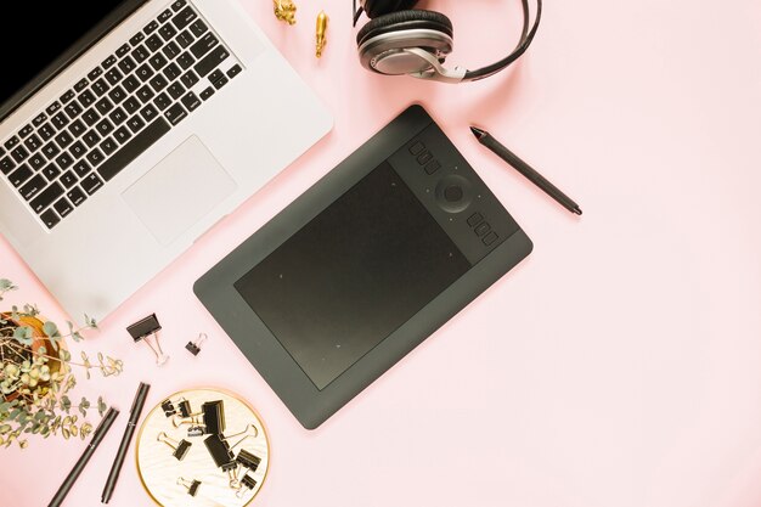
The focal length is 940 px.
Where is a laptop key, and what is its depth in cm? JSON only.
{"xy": [133, 148], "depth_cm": 100.2}
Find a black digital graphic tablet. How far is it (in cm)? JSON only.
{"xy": [362, 266], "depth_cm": 102.2}
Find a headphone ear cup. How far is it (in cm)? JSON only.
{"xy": [405, 24], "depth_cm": 93.3}
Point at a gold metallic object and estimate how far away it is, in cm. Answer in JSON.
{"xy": [322, 32], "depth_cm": 101.9}
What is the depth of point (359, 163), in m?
1.02
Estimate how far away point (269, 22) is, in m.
1.04
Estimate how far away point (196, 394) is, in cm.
103.0
